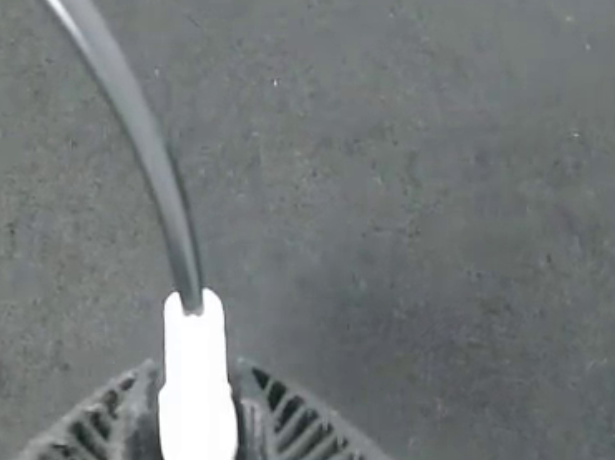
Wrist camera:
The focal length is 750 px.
please estimate depth for the spot at (82, 102)
Report lengths in cm.
Answer:
Around 21.8 cm.
Are the camera and the spot at (163, 65) separated by more than 10 cm? Return a boolean.
Answer:
True
distance from camera to the spot at (419, 95) in cm?
Answer:
Around 24.1 cm.
At what distance from the camera does the spot at (329, 151) appear in cm?
Answer:
The depth is 22.9 cm.
Tell me how far into the scene the spot at (552, 190) sits, measured from the camera. Report lengths in cm.
Answer:
Looks like 24.0 cm.
Camera-to-spot at (559, 75) range in cm?
Answer:
It's about 25.3 cm away.
camera to the spot at (383, 321) distance pls
Report lengths in cm.
Answer:
I'd say 21.6 cm.
